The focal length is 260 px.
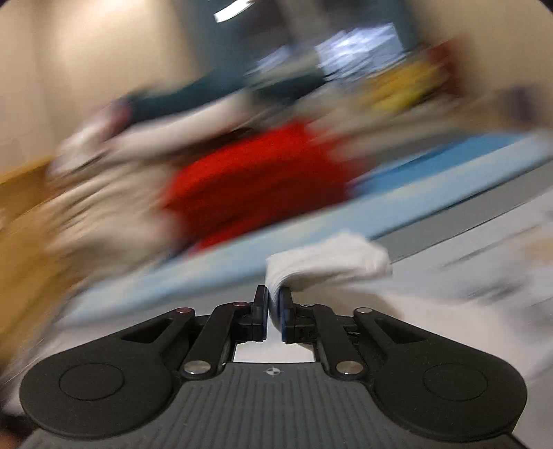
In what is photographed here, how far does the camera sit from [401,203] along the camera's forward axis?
0.555m

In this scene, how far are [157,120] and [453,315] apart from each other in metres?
0.965

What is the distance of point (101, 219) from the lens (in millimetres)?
724

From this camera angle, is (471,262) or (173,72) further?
(173,72)

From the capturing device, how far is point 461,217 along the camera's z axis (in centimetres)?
44.3

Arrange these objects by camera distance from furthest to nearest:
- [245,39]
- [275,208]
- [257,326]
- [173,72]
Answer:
[245,39]
[173,72]
[275,208]
[257,326]

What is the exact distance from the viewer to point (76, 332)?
1.844ft

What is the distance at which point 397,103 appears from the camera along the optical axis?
103.1 cm

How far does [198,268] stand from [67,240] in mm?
594

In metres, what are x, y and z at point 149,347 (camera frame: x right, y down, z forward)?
(-0.035, 0.033, 0.061)

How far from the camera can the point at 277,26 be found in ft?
5.050

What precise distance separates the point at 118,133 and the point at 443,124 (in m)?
1.475

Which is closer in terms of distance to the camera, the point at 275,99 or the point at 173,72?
the point at 275,99

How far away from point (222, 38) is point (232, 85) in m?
1.073

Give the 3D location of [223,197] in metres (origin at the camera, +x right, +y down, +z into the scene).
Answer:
(-0.138, -0.092, 0.682)

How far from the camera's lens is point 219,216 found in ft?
2.363

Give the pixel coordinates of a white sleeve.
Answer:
(328, 262)

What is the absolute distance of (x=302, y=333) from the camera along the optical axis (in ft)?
0.305
